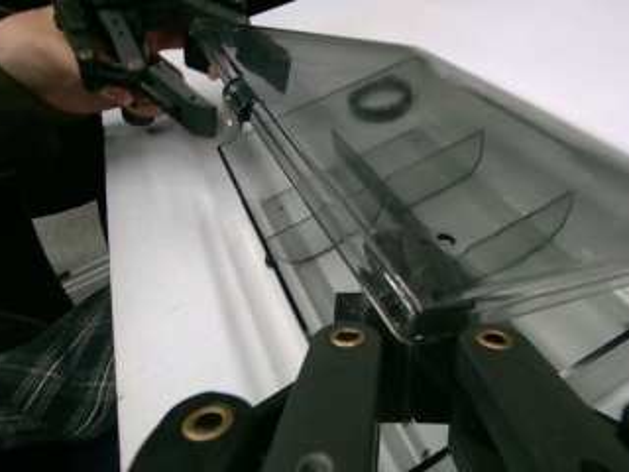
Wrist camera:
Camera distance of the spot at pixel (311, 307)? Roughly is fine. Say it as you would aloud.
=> Nineteen centimetres
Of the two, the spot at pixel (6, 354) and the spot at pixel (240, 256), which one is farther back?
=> The spot at pixel (6, 354)
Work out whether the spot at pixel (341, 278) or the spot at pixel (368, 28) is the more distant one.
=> The spot at pixel (368, 28)
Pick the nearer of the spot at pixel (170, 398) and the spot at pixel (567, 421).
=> The spot at pixel (567, 421)
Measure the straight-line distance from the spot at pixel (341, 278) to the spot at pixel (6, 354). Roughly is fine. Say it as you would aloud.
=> Twenty-seven centimetres
